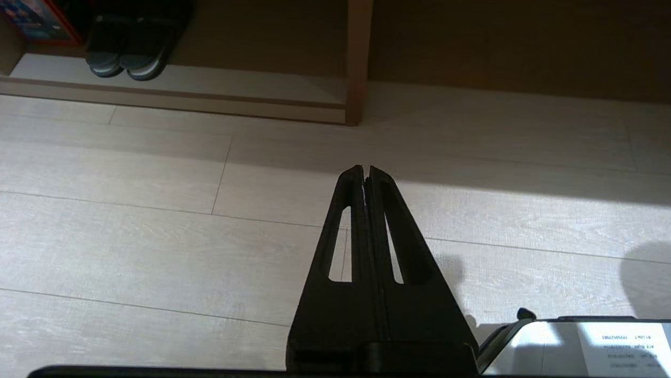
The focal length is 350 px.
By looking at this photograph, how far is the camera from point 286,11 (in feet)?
2.82

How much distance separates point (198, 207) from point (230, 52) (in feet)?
1.20

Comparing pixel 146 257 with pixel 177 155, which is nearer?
pixel 146 257

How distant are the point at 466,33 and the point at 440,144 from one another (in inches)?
13.73

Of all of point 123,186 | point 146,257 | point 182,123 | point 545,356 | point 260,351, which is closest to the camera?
point 545,356

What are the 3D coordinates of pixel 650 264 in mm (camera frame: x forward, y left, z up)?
(672, -613, -147)

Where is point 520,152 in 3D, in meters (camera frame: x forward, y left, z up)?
(0.775, -0.411, 0.082)

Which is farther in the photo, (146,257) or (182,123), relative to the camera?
(182,123)

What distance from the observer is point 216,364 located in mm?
618

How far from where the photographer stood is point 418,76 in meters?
0.86

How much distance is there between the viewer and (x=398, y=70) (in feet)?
2.86

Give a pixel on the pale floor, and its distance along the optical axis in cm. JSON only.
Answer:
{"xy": [150, 220], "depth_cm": 73.0}

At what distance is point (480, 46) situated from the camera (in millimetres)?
895

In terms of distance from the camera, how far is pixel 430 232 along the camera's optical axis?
2.322 ft

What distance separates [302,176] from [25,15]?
0.70 metres

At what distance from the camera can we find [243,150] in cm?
79.3

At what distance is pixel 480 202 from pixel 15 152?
1.05 metres

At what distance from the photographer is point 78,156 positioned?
79.4cm
